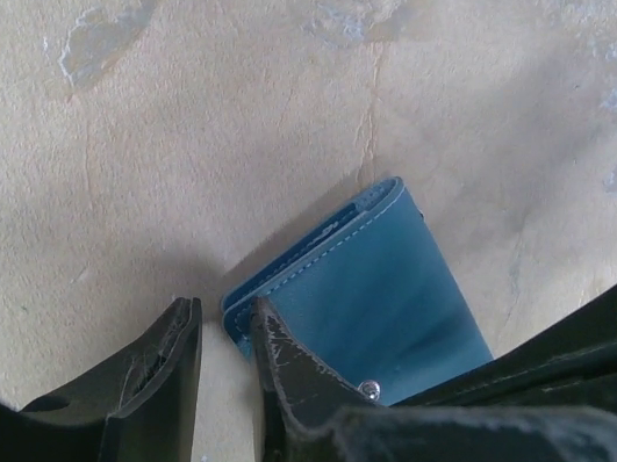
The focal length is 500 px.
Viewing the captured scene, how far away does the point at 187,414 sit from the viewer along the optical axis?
0.370ft

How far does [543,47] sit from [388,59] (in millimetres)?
79

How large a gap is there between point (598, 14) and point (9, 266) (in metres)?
0.250

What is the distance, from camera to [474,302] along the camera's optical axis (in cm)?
21.7

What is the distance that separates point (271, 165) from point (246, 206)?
15 mm

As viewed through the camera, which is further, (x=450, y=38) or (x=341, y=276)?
(x=450, y=38)

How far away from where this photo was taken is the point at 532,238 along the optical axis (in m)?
0.229

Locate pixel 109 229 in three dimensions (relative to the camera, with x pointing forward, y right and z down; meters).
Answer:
(0.136, -0.057, 0.000)

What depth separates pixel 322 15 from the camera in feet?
0.524

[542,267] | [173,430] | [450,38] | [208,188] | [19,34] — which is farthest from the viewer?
[542,267]

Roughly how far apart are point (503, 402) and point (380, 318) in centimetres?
5.0

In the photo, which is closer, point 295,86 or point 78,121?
point 78,121

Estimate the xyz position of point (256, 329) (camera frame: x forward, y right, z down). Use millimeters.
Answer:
(114, -12, 22)

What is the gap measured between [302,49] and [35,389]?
12.9cm

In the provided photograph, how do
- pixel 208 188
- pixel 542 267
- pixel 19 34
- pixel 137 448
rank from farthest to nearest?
pixel 542 267 → pixel 208 188 → pixel 19 34 → pixel 137 448

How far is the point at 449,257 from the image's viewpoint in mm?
205

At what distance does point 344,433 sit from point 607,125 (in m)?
0.255

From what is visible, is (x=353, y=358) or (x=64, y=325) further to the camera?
(x=353, y=358)

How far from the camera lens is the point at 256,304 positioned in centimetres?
13.4

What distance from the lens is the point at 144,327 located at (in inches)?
5.75

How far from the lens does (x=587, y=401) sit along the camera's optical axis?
11.2cm

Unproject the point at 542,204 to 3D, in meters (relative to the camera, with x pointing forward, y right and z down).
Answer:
(0.229, 0.100, -0.011)

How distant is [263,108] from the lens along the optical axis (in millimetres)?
154
